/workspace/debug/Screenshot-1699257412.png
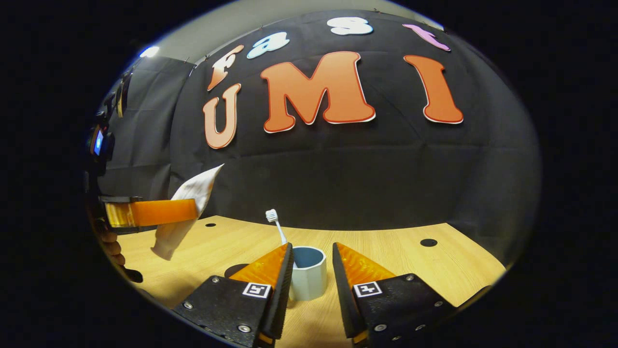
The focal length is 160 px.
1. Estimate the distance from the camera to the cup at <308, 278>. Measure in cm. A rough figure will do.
17 cm
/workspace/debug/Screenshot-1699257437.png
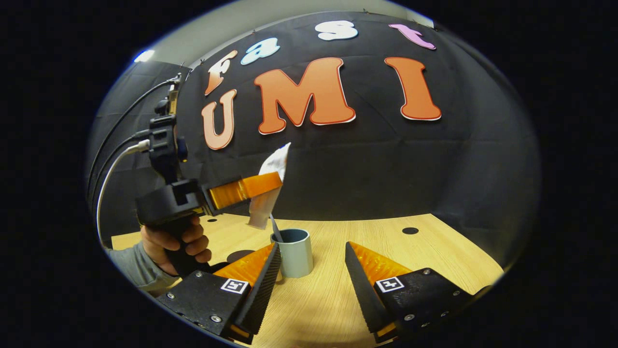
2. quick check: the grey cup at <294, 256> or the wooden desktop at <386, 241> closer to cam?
the grey cup
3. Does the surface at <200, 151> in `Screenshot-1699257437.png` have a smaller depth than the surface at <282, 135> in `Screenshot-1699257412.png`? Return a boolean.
false
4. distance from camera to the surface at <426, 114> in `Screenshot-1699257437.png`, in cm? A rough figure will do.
35 cm
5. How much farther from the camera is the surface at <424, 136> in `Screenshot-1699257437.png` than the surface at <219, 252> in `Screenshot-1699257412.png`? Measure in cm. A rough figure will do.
5 cm
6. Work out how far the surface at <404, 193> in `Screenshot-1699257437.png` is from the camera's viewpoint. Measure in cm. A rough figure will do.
45 cm
